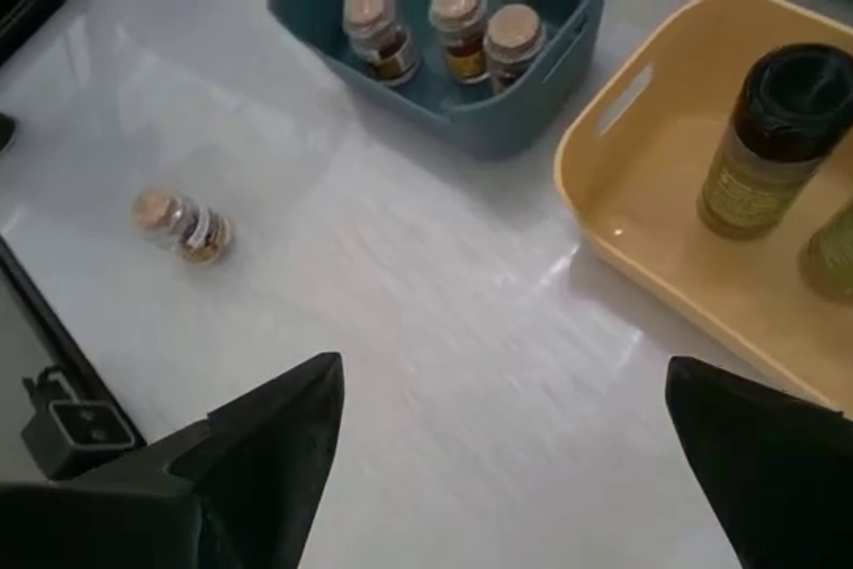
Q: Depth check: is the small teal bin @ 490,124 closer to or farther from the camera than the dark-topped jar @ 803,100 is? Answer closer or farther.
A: Farther.
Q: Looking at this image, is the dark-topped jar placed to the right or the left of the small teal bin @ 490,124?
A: Right.
